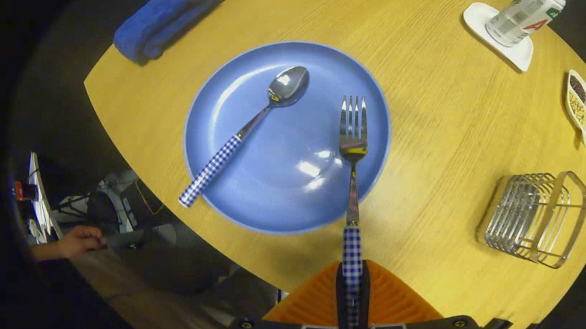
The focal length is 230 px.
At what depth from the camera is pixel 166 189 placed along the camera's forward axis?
27.3 cm

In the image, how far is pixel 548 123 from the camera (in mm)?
184

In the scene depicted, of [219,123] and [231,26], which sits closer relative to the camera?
[219,123]

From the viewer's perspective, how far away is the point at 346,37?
0.256 metres

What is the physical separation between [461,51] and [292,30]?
237 mm

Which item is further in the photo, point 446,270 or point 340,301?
point 446,270

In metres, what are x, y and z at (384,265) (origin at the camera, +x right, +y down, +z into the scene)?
(0.092, 0.125, 0.215)

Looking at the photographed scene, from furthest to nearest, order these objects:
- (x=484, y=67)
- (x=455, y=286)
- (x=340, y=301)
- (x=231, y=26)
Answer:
(x=231, y=26) → (x=484, y=67) → (x=455, y=286) → (x=340, y=301)

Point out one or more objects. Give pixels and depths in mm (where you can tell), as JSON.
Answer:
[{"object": "round wooden table", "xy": [449, 120], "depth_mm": 221}, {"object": "folded blue cloth", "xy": [167, 16]}, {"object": "blue plate", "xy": [283, 163], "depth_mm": 242}, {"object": "wire cutlery holder", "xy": [535, 218]}, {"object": "bottle", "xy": [528, 11]}, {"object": "small divided dish", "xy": [585, 108]}]

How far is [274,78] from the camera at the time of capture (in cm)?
25.1

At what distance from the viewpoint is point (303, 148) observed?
240 millimetres

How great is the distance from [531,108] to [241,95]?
397mm

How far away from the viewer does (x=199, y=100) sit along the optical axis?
0.776ft

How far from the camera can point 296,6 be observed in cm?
27.7

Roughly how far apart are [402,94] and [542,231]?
0.221m

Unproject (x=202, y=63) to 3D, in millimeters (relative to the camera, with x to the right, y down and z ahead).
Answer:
(-138, -159, 288)

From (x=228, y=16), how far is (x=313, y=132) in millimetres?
275

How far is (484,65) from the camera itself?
0.714ft
